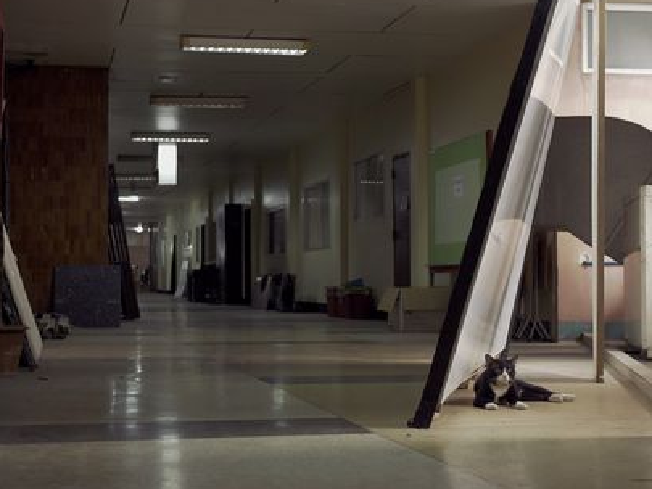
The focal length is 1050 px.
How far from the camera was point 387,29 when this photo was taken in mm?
10266

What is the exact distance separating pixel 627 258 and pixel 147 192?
883 inches

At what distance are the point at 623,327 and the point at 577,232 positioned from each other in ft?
3.67

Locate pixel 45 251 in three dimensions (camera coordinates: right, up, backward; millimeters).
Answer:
(-3137, -81, -11738)

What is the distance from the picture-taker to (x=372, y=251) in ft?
48.2

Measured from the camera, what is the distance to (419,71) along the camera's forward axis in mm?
12392

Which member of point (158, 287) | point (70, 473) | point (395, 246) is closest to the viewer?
point (70, 473)

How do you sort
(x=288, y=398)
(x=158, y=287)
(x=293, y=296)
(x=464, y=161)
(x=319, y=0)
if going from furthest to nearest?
(x=158, y=287) > (x=293, y=296) > (x=464, y=161) > (x=319, y=0) > (x=288, y=398)

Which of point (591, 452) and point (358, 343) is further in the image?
point (358, 343)

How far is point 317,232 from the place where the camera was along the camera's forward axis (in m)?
17.9

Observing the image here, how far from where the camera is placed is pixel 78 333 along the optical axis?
34.6 ft

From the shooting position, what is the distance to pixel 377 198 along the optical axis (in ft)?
47.6

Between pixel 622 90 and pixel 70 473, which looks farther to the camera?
pixel 622 90

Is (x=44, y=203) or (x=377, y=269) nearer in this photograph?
(x=44, y=203)

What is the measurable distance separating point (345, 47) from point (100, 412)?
285 inches

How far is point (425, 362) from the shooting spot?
7.15 m

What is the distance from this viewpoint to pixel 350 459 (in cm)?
330

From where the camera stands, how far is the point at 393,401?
4.91 meters

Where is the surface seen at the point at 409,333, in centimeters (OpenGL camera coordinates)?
(86, -92, -1085)

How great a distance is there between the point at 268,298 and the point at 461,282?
15685 millimetres

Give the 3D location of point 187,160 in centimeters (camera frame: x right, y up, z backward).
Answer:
(-283, 173, -2148)

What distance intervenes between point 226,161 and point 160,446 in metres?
18.4

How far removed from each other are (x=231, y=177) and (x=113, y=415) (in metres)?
20.5
